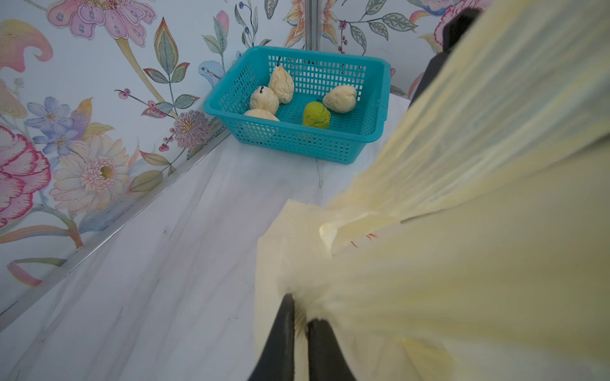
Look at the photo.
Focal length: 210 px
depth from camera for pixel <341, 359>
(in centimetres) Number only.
6.1
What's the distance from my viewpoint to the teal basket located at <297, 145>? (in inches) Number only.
16.9
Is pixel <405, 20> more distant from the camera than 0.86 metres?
no
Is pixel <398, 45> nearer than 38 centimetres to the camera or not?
no
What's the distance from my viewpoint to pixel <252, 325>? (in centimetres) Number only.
30.6
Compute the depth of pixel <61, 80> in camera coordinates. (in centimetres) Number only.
29.9
